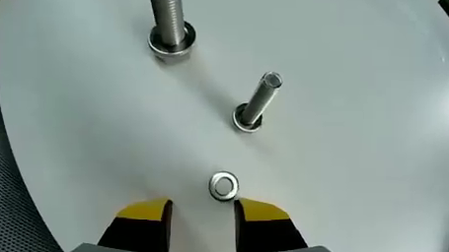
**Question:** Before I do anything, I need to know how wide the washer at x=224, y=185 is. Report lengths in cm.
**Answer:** 1.9

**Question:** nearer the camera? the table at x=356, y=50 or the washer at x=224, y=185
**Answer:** washer

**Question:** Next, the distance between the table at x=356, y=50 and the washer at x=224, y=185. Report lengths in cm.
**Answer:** 19.5

